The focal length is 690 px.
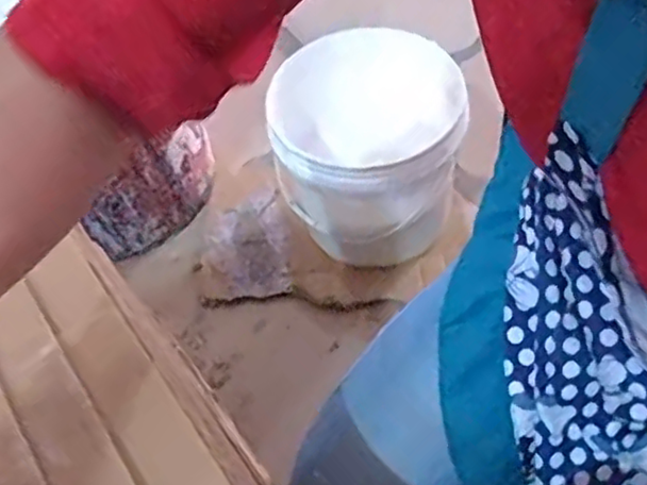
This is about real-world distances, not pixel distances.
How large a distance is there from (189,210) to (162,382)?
50.5 cm

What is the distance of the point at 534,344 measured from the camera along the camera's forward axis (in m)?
0.48

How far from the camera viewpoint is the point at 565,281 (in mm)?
478

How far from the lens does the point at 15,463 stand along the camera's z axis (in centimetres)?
37.0

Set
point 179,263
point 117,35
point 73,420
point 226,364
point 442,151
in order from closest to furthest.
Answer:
point 117,35 → point 73,420 → point 442,151 → point 226,364 → point 179,263

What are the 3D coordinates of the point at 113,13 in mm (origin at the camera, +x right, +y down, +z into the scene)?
(-91, -99, 307)

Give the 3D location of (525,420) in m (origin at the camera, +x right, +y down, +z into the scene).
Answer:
(0.145, 0.128, 0.484)

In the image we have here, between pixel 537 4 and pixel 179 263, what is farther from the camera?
pixel 179 263

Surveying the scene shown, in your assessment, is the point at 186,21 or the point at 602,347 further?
the point at 602,347

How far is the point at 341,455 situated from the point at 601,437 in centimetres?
19.3

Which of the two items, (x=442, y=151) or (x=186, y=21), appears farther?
(x=442, y=151)

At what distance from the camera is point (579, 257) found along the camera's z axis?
0.47 meters

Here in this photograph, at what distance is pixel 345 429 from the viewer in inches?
20.86

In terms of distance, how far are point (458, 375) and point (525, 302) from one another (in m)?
0.07

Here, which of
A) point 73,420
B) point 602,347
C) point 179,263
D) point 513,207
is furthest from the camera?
point 179,263

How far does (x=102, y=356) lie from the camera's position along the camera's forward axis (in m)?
0.42

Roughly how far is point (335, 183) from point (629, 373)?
35.6 centimetres

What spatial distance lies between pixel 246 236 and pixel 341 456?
39.9 centimetres

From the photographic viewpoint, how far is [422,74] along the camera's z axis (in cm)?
80.0

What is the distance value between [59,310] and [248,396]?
35.0cm

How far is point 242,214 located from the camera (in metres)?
0.88

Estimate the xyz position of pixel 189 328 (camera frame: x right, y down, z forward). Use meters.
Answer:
(-0.157, 0.101, 0.822)

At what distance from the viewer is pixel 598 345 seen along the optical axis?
1.462ft
